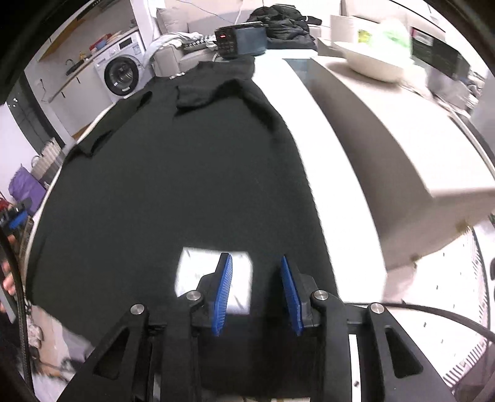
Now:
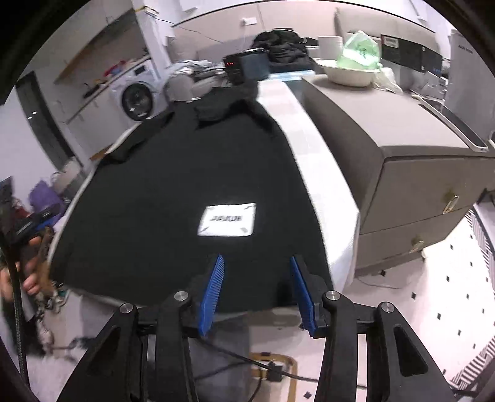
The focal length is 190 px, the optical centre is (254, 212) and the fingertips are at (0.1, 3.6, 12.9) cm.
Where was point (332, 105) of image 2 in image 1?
[352, 97]
